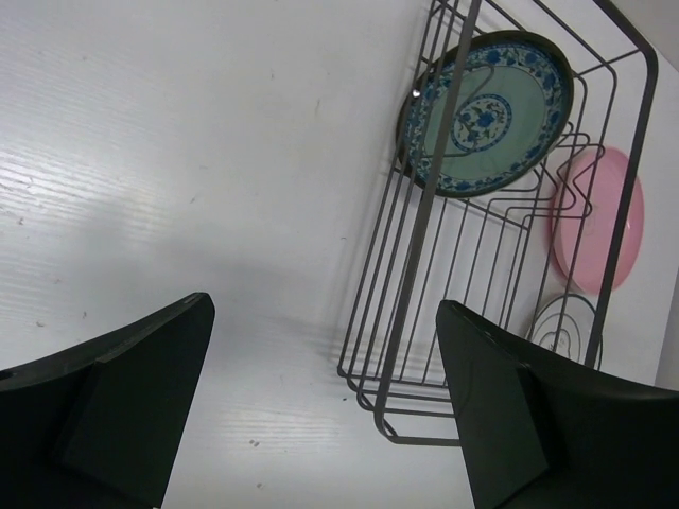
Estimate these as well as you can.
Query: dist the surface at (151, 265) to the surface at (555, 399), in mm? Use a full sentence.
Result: As the crow flies, the surface at (151, 265) to the surface at (555, 399) is 295 millimetres.
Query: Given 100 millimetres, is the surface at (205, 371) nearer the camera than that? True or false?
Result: false
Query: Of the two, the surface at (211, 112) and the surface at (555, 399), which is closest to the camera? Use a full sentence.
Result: Of the surface at (211, 112) and the surface at (555, 399), the lower depth value goes to the surface at (555, 399).
